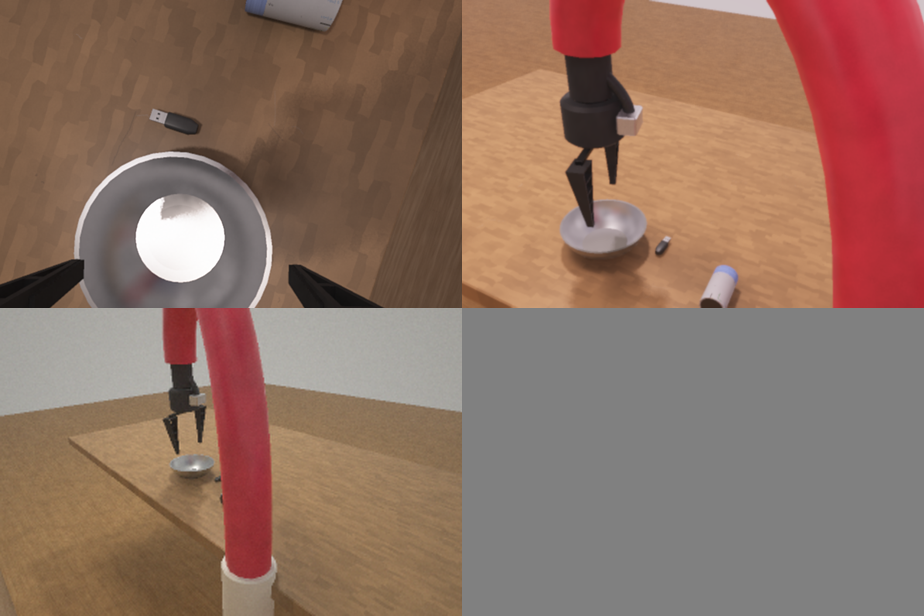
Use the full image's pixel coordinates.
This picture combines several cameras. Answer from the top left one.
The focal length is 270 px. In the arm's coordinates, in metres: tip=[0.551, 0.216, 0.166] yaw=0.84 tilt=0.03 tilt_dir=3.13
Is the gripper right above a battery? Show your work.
Battery: at (297, 1)
Going straight down, the gripper lands at: (199, 231)
Error right in the image ≈ 0.062 m
Error up in the image ≈ 0.159 m
Image right, in the arm's axes = (cos(yaw), sin(yaw)) = (cos(0.84), sin(0.84)) = (0.667, 0.745)
Image up, in the arm's axes = (-sin(yaw), cos(yaw)) = (-0.745, 0.667)
Move = error right · image right + error up · image up = 0.062 · (0.667, 0.745) + 0.159 · (-0.745, 0.667) = (-0.077, 0.152) m
Goal = tip + move = (0.551, 0.216) + (-0.077, 0.152) = (0.474, 0.368) m
Distance to move = √((-0.077)² + 0.152²) = 0.170 m
Lined up (within 0.02 m)? 0.170 ≥ 0.02, so no
